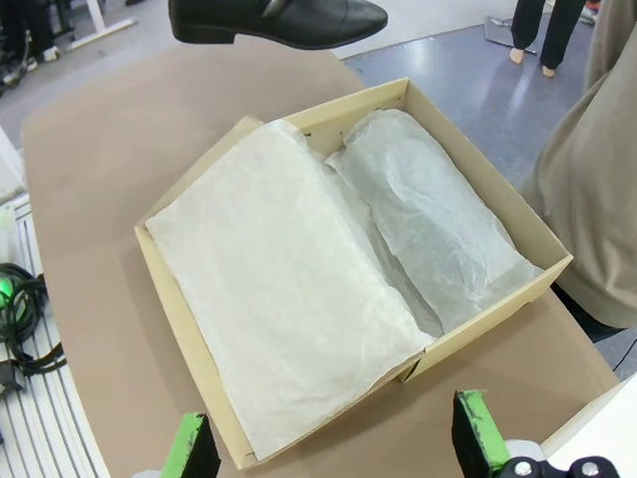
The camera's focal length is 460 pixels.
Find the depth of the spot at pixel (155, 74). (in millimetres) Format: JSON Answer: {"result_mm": 818}
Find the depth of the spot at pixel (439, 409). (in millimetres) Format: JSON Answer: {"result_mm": 447}
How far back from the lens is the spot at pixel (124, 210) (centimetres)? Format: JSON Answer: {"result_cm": 65.0}
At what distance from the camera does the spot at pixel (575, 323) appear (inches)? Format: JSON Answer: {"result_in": 20.1}
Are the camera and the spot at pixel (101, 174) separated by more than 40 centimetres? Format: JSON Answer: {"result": true}
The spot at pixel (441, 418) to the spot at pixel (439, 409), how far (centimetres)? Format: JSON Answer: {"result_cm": 1.0}
